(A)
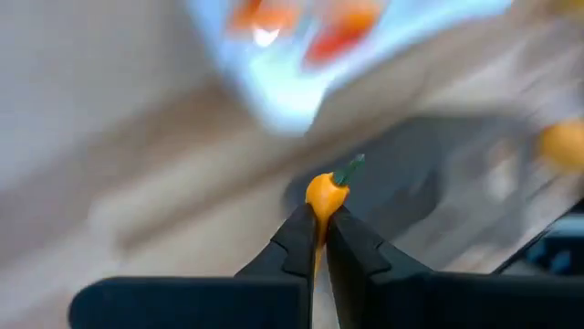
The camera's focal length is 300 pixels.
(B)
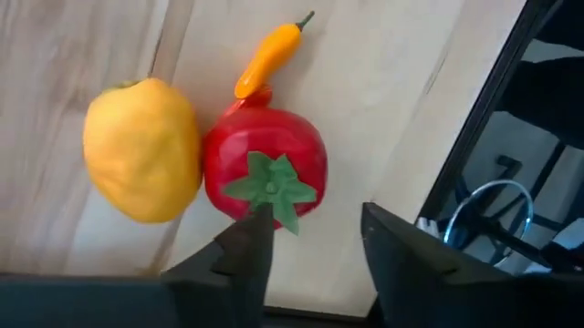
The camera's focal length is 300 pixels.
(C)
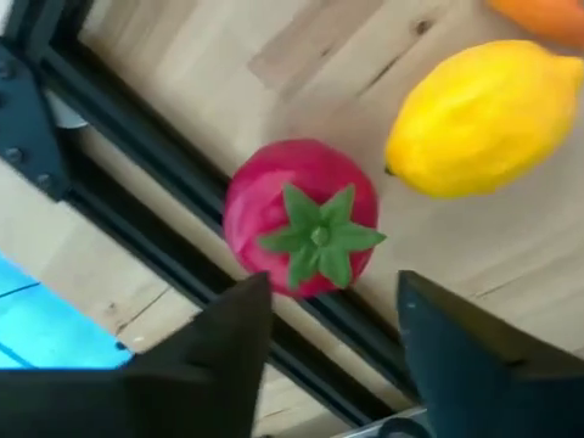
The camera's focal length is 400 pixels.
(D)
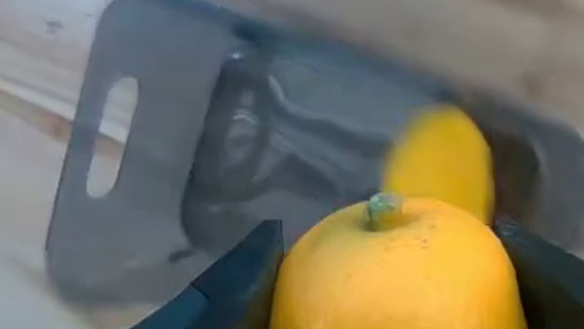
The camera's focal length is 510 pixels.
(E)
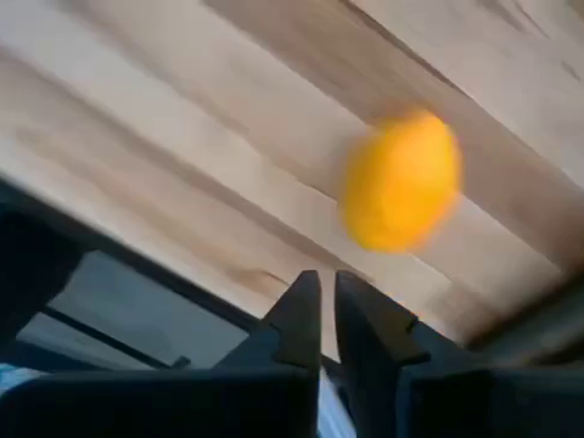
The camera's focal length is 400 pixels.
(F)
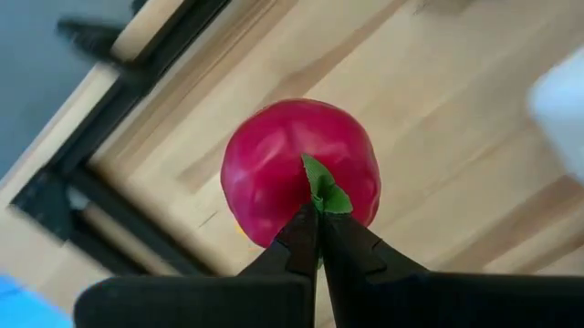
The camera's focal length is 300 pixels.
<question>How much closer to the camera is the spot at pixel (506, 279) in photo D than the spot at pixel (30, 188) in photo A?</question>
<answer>3.6 in</answer>
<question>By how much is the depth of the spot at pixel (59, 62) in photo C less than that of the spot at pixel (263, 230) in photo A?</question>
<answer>2.5 in</answer>
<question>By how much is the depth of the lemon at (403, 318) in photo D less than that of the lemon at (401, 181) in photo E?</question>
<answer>5.0 in</answer>
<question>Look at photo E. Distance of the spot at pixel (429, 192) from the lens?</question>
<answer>7.8 in</answer>
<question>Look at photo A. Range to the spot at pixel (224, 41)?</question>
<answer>7.2 in</answer>
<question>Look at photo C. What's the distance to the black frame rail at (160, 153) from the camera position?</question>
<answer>7.7 in</answer>
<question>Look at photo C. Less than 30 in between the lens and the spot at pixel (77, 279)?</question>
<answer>yes</answer>
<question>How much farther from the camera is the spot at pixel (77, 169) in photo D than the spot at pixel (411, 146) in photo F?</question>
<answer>2.4 in</answer>
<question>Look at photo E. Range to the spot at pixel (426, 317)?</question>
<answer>11.9 in</answer>
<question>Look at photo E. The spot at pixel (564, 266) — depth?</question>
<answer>10.2 in</answer>
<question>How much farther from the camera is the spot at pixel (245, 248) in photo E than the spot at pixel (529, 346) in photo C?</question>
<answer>9.0 in</answer>
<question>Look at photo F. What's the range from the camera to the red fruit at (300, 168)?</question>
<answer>4.1 in</answer>
